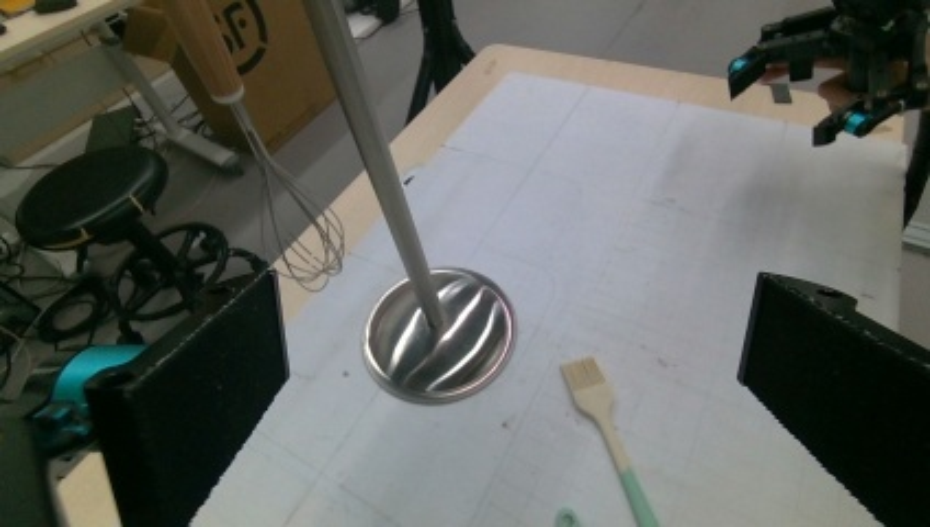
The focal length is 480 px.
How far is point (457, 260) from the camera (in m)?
0.51
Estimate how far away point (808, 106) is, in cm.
60.6
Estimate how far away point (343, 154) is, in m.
1.67
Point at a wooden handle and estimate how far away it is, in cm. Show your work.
Location: (207, 49)
Edge pixels: (190, 56), (223, 39)
Size in the image = √((223 - 190)² + (56 - 39)²) = 37 px
Physical size ≈ 1.6 cm
Distance = focal length · physical size / size in the image = 480 · 1.6 / 37 = 20.8 cm
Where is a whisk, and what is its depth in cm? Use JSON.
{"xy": [312, 253], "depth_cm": 54.9}
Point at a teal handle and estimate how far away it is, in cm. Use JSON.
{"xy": [641, 501], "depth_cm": 34.2}
